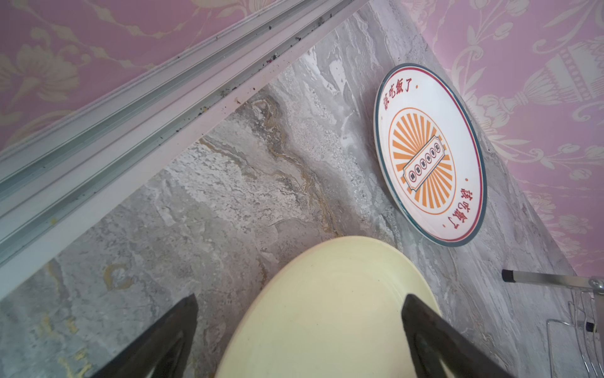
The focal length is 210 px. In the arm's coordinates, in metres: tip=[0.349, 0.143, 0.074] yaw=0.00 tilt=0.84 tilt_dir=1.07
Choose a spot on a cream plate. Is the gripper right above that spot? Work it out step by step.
Cream plate: at (426, 143)
Where the gripper would land: (272, 291)
Gap right in the image ~ 0.208 m
Gap up in the image ~ 0.137 m
Image right, in the arm's axes = (cos(yaw), sin(yaw)) = (cos(0.00), sin(0.00)) = (1.000, 0.000)
Image up, in the arm's axes = (-sin(yaw), cos(yaw)) = (0.000, 1.000)
Move = gap right * image right + gap up * image up = 0.208 * (1.000, 0.000) + 0.137 * (0.000, 1.000) = (0.208, 0.137) m
Target = tip + move = (0.349, 0.143) + (0.208, 0.137) = (0.557, 0.280) m
Distance to move = sqrt(0.208**2 + 0.137**2) = 0.249 m
Lined up (within 0.02 m)? 0.249 >= 0.02, so no
